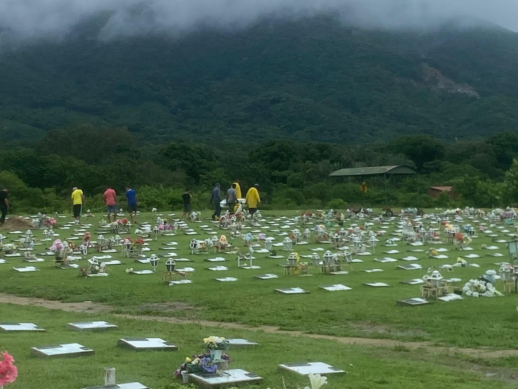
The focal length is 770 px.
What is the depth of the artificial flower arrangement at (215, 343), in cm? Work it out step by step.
Edges: (203, 342), (228, 342)
Physical size ~ 24.0 cm
Size in pixels = 228 - 203 = 25 px
Depth = focal length * physical size / size in pixels = 770 * 24.0 / 25 = 739.2 cm
